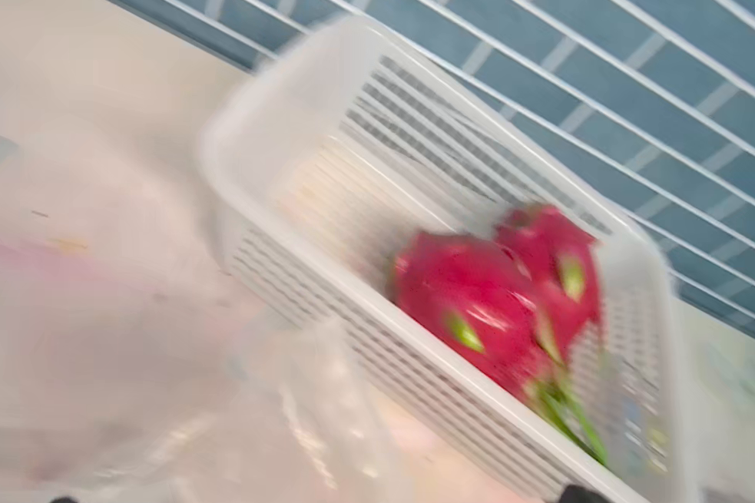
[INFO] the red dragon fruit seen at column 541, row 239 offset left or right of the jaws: Right 6.4 inches.
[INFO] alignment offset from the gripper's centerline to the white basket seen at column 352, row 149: Right 1.1 inches and down 3.5 inches.
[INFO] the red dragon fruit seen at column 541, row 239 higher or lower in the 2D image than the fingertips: Higher.
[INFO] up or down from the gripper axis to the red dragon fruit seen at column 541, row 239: Down.
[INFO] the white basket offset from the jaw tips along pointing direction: 16.0 inches.
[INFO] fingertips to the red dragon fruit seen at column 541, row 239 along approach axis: 10.7 inches.
